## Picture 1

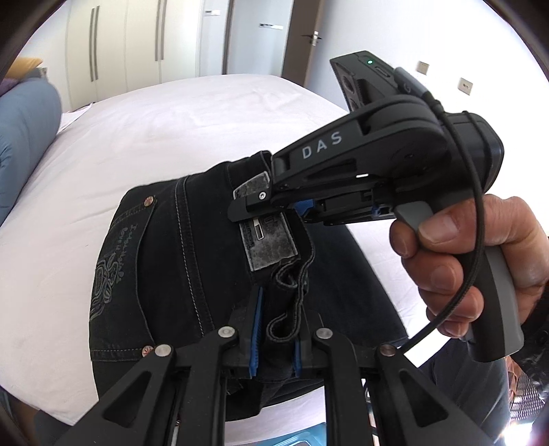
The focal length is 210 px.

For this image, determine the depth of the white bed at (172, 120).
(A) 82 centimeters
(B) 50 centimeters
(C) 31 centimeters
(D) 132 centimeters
B

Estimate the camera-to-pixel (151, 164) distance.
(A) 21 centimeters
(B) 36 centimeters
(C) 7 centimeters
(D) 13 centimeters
B

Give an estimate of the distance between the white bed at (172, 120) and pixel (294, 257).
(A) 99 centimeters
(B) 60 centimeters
B

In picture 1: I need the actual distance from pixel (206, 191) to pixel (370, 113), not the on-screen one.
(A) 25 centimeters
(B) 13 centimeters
B

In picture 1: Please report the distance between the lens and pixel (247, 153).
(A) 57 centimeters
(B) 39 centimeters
B

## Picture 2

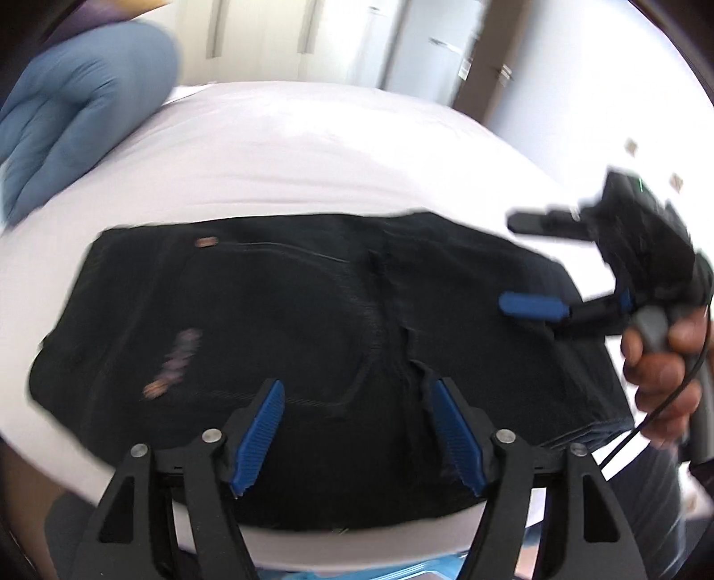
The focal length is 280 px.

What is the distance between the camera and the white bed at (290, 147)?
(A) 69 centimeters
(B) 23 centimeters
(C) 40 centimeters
C

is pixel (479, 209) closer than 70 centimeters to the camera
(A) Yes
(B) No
A

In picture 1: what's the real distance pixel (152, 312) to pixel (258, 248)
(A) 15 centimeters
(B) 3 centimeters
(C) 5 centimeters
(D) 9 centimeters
D

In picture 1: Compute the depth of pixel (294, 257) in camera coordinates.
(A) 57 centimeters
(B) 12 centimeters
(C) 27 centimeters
B

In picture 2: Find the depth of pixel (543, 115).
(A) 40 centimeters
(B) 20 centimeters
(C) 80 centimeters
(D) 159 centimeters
D

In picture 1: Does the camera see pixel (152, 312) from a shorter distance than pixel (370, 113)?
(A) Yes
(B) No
B

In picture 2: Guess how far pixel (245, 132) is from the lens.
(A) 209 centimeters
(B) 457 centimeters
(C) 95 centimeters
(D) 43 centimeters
D

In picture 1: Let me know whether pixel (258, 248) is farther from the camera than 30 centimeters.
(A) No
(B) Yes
A

